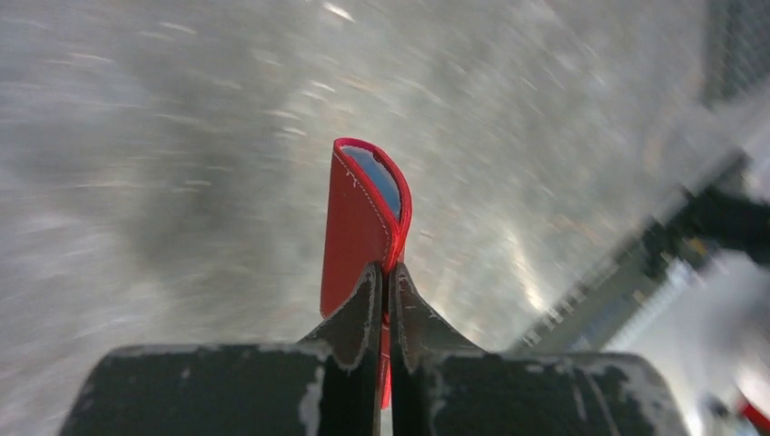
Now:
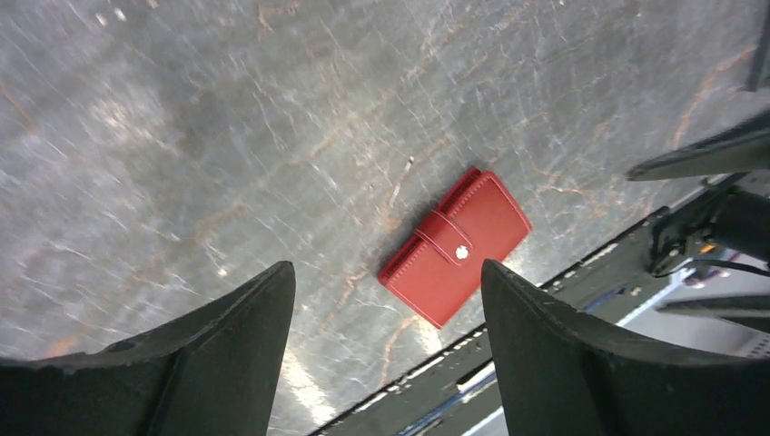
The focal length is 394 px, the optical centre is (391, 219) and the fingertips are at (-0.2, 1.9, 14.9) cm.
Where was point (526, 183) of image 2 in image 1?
[525, 229]
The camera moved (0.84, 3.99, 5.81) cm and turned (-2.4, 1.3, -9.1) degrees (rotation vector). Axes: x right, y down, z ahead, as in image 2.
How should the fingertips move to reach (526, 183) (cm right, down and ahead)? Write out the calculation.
Match in image 1: (525, 229)
Lens distortion: small
Corrected for the turn = (525, 229) rotated by (2.4, -1.3, 9.1) degrees = (513, 233)
Parallax in y = 233 - 183 = 50 px
Pixels from centre = 233 - 219 = 14 px
Depth = (focal length * move down - pixels from centre * move ahead) / parallax = (394 * 3.99 - 14 * 5.81) / 50 = (1572.06 - 81.34) / 50 = 1490.72 / 50 = 29.8 cm
Right of the camera = (x - centre x) * depth / focal length = (526 - 391) * 29.8 / 394 = 10.2 cm
Down from the camera = (y - centre y) * depth / focal length = (183 - 219) * 29.8 / 394 = -2.7 cm
From the fingertips = (right, down, depth) - fingertips = (10.2, -2.7, 29.8) - (-0.2, 1.9, 14.9) = (10.4, -4.6, 14.9) cm
Between the fingers? no
